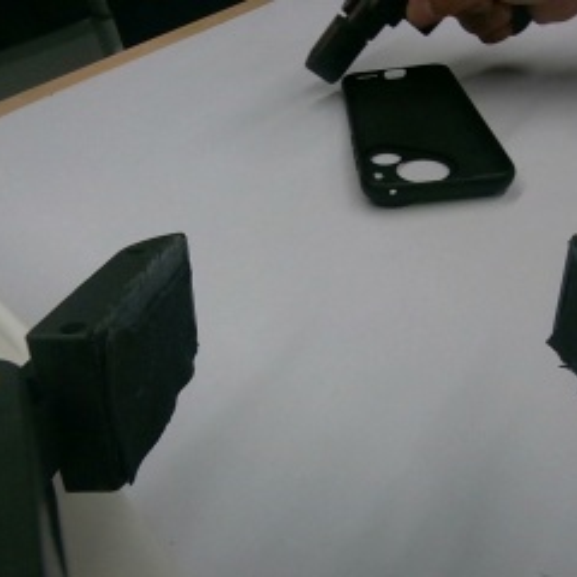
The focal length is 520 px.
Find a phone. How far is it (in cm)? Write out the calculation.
Location: (421, 133)
Edges: (351, 143), (487, 126)
Apparent size = √((487 - 351)² + (143 - 126)²) = 137 px
True size ≈ 8.2 cm
Distance from the camera = focal length × true size / apparent size = 520 × 8.2 / 137 = 31.1 cm
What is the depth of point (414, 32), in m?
0.46
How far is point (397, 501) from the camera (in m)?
0.15
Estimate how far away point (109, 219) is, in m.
0.28
